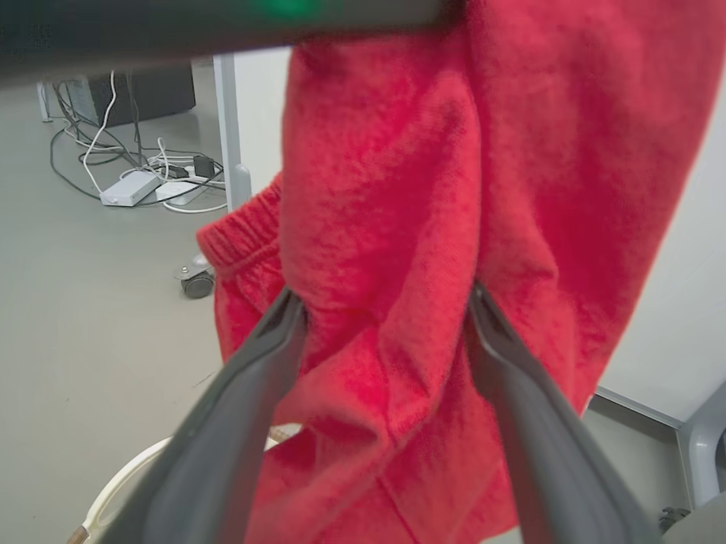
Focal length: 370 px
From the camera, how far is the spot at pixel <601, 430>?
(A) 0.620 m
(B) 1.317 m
A
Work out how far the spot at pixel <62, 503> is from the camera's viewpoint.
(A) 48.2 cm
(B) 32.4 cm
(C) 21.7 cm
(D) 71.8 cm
A
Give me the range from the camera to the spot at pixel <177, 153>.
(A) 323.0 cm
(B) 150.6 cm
B
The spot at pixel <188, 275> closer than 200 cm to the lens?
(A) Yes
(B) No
A
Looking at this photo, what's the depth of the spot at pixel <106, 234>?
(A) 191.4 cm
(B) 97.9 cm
B
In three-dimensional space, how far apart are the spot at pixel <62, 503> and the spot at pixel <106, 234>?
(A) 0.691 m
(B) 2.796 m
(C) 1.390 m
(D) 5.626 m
A
